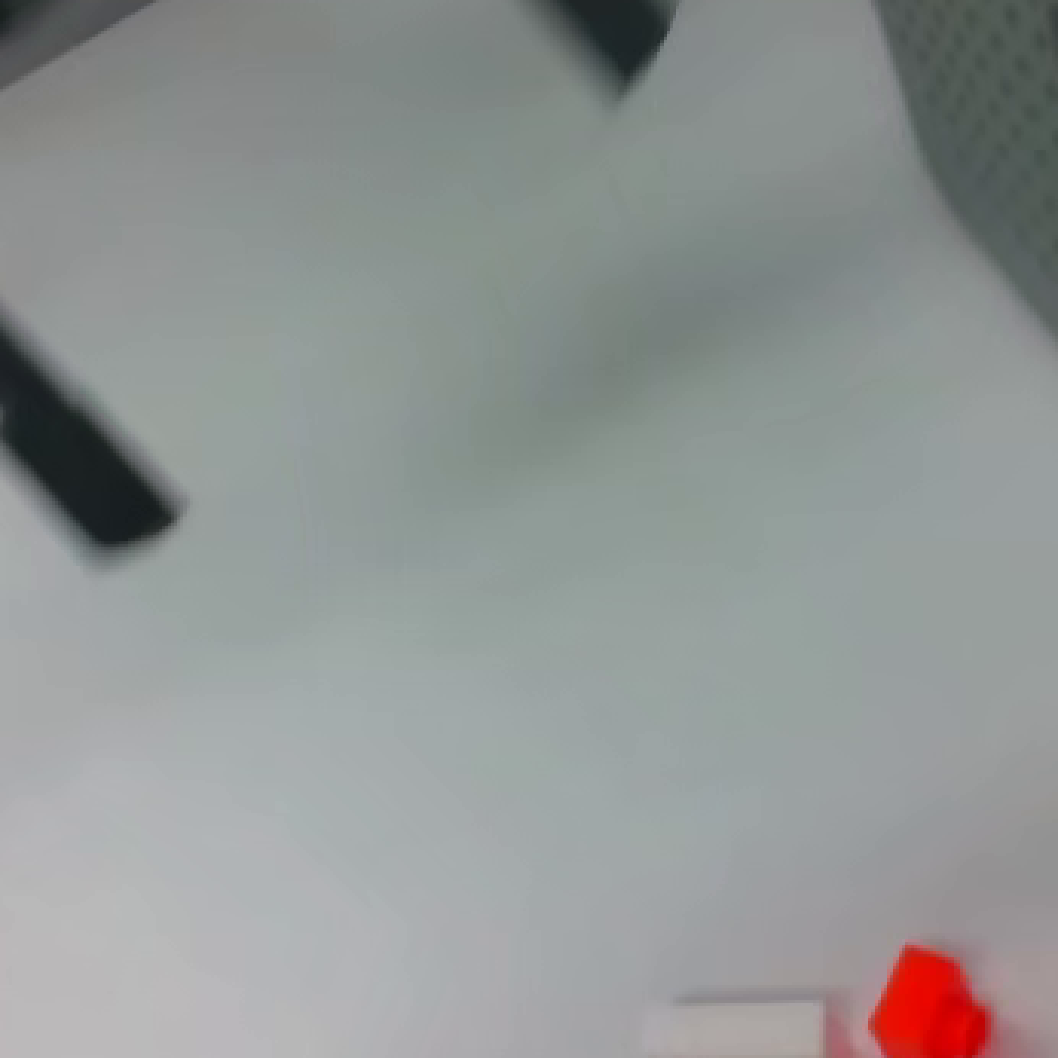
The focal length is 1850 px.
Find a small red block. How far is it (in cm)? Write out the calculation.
Location: (931, 1025)
Endpoints: (884, 997), (985, 1042)
Size in pixels = sqrt((985 - 884)**2 + (1042 - 997)**2) = 111 px
Real size ~ 1.7 cm
Depth = focal length * real size / size in pixels = 1850 * 1.7 / 111 = 28.3 cm
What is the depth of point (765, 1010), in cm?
30.4
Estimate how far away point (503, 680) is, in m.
0.394
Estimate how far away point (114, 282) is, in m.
0.566
